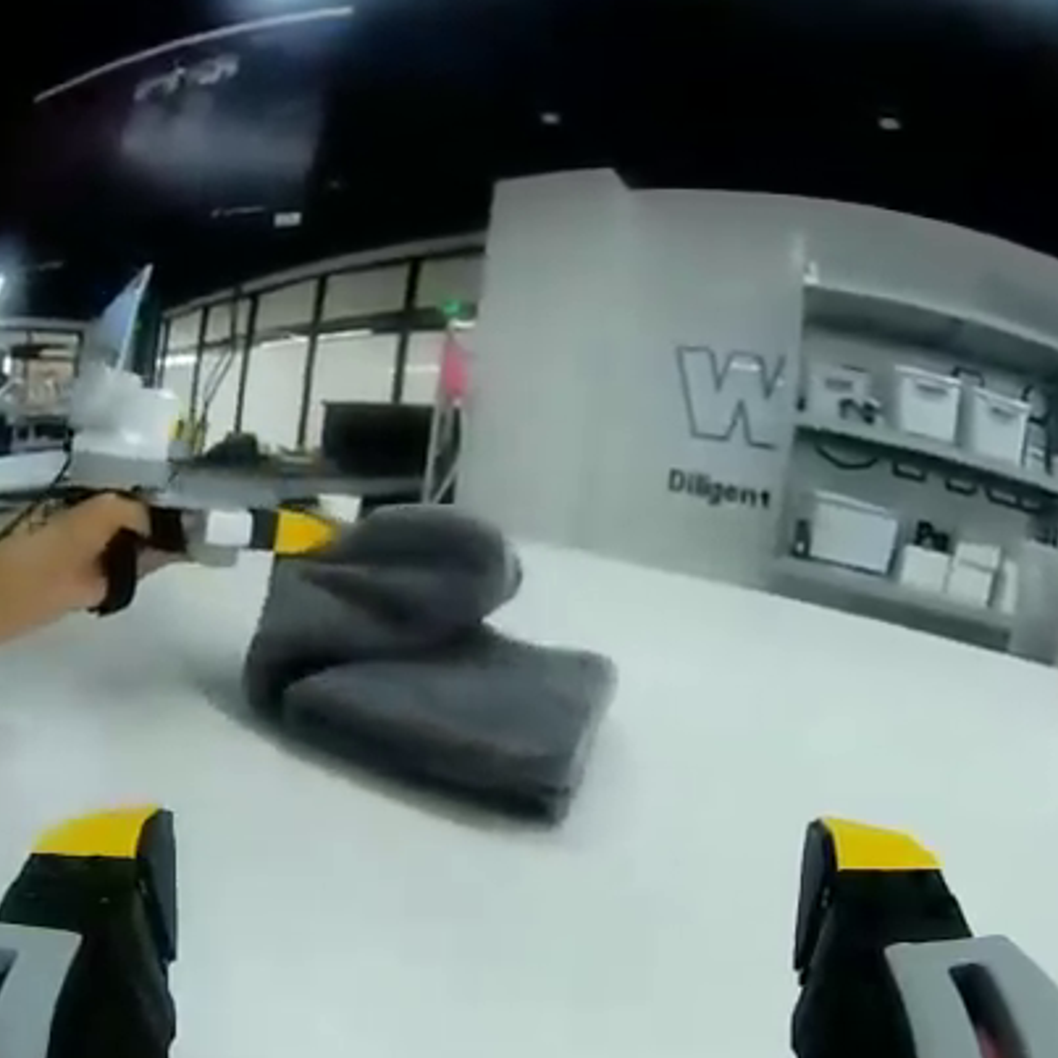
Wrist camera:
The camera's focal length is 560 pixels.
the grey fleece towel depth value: 338mm.
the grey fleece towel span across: 224mm.
